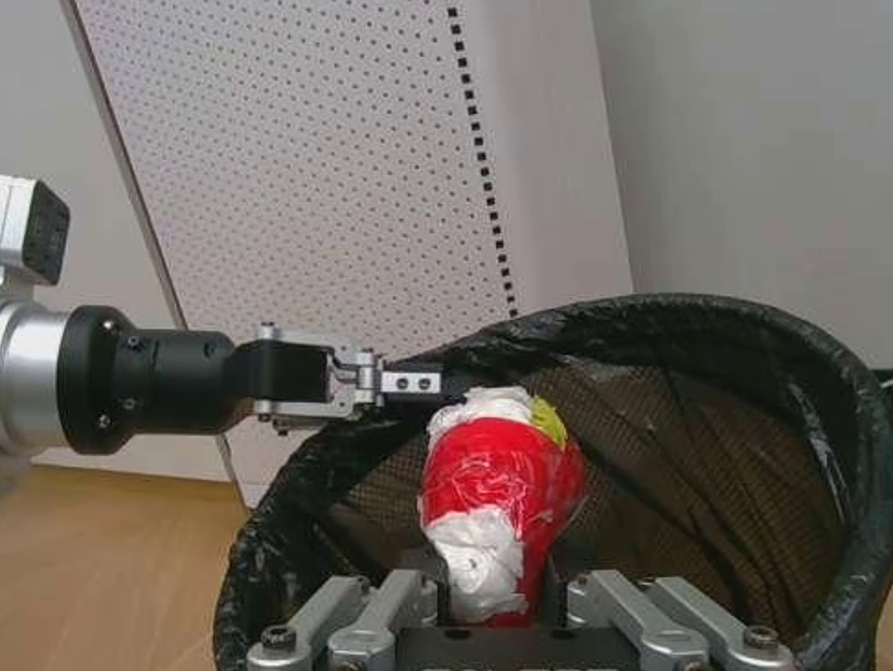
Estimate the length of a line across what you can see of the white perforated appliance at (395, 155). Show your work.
Actual size ≈ 60.3 cm
Endpoints: (127, 155), (610, 155)
Size in pixels = 610 − 127 = 483 px
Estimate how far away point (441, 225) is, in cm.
71.5
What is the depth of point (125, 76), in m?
0.86
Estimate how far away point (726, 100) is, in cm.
98.8
